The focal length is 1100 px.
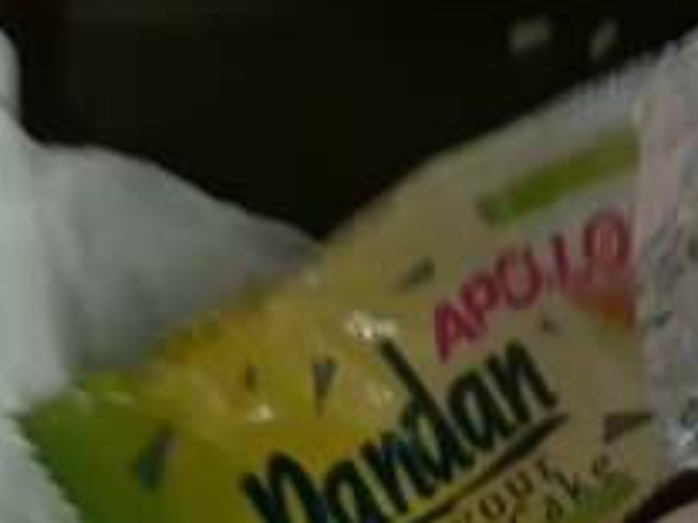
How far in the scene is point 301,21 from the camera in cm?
15.9

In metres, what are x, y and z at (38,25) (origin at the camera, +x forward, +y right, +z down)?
(0.160, -0.040, -0.031)

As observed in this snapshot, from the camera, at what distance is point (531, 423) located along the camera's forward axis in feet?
0.454

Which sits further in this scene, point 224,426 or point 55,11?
point 55,11

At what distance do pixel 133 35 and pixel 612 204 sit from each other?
0.069 m

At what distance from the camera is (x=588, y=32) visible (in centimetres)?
15.7

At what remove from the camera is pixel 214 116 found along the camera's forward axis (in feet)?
0.517

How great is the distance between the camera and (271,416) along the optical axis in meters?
0.137

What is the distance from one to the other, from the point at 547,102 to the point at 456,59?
0.046 feet

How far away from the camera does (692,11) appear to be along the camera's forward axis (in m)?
0.157

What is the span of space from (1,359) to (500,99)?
0.073 m

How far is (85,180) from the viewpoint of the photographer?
142mm

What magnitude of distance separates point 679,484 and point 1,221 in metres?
0.091

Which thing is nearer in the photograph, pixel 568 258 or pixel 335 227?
pixel 568 258

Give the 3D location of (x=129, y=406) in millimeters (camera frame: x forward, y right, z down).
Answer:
(136, -25, 17)

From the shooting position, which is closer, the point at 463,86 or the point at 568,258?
the point at 568,258

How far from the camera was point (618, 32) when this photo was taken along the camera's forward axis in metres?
0.157

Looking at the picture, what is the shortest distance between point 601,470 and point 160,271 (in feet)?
0.198

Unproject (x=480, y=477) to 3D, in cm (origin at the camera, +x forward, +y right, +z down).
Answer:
(13.8, 1.7, 2.7)

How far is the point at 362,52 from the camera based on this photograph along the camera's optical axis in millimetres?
158

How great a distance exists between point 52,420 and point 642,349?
7.1 centimetres
